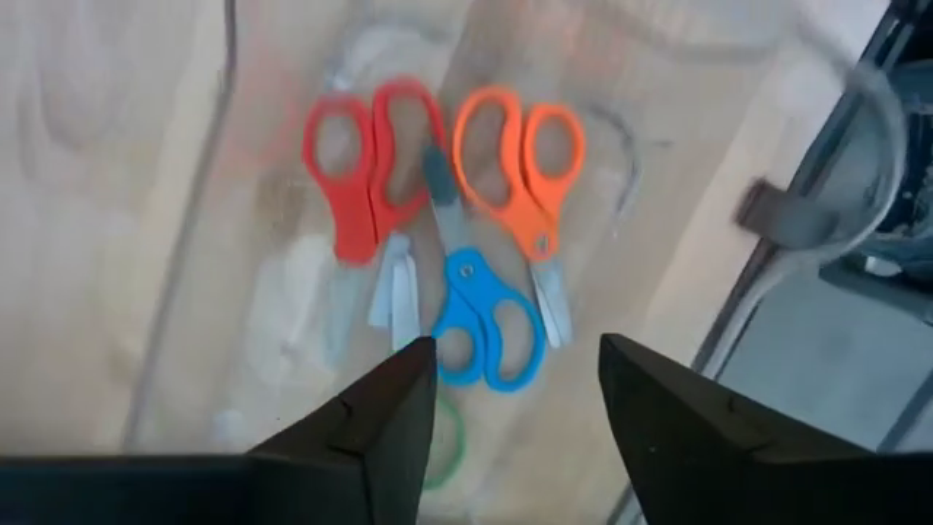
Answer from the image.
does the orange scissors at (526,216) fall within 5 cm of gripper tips no
